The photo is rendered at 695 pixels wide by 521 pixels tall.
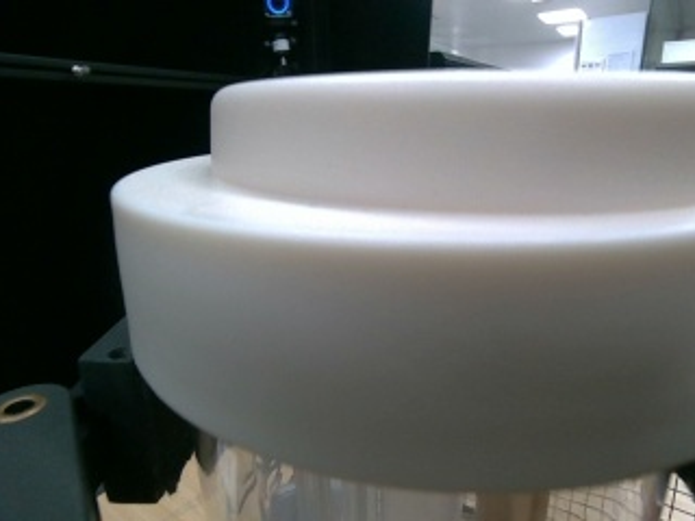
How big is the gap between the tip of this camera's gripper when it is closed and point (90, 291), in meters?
1.10

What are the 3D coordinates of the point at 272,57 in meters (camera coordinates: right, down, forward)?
(-0.204, -0.557, 1.301)

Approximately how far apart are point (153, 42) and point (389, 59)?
59.9cm

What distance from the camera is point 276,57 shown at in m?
1.30

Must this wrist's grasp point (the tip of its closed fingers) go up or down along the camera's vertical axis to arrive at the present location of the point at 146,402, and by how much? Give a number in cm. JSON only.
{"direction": "down", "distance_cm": 1.8}

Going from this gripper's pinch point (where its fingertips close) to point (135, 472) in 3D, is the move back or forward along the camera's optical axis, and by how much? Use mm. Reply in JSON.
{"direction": "back", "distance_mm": 24}

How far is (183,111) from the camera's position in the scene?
1.14m

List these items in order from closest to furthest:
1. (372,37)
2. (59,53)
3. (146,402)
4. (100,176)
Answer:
(146,402) → (59,53) → (100,176) → (372,37)

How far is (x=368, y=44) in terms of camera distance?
131.5 cm

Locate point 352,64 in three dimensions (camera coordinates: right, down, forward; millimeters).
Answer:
(17, -565, 1354)

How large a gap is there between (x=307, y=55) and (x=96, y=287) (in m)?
0.82

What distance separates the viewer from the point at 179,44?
1100 mm

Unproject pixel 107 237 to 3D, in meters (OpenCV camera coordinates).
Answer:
(-0.526, -0.050, 1.063)

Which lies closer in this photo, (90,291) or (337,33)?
(90,291)

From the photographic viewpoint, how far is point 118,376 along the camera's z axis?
0.08 meters

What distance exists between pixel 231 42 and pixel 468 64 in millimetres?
708

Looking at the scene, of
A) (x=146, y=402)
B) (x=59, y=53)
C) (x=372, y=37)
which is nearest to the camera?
(x=146, y=402)

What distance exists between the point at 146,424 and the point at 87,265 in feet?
3.56

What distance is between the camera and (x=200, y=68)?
1.16m

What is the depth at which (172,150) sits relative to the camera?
114.9 cm

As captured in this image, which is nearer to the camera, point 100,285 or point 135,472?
point 135,472

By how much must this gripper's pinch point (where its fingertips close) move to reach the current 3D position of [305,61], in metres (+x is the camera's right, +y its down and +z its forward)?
(-0.133, -0.566, 1.222)

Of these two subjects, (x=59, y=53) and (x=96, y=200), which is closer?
(x=59, y=53)

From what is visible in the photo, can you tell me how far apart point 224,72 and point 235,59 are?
0.05 metres

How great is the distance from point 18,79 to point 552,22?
4161 millimetres

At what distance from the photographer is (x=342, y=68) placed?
4.521ft

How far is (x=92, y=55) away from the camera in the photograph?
0.95 metres
